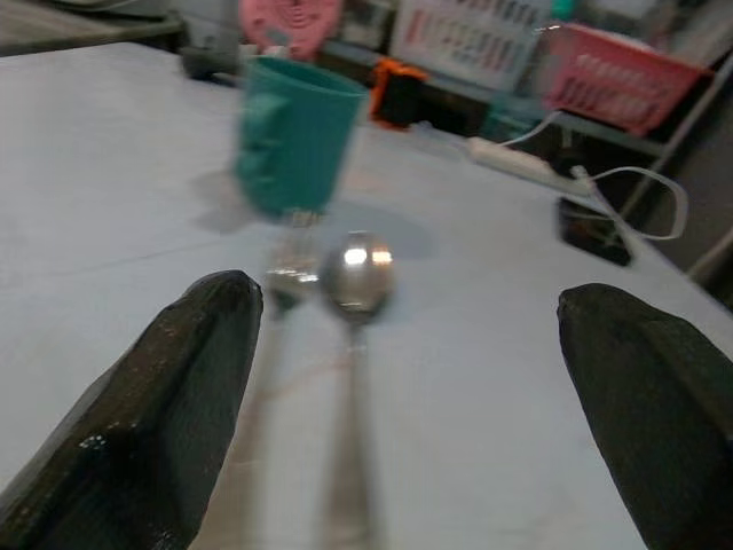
[request] What depth would a depth sensor at the camera report for the spot at pixel (598, 300)?
[reply] approx. 3.4 inches
[request] What's the distance to the spot at pixel (706, 141) from the camera position?
[reply] approx. 31.1 inches
[request] Let me know the depth of the spot at pixel (709, 317).
[reply] approx. 16.7 inches
[request] Distance between the spot at pixel (709, 317) and the spot at pixel (598, 300) please
[reply] approx. 17.0 inches
[request] Which one's further back, the spot at pixel (537, 21) or the spot at pixel (249, 503)?
[reply] the spot at pixel (537, 21)
[request] What's the range from the camera to the spot at pixel (381, 291)?
[reply] approx. 10.2 inches
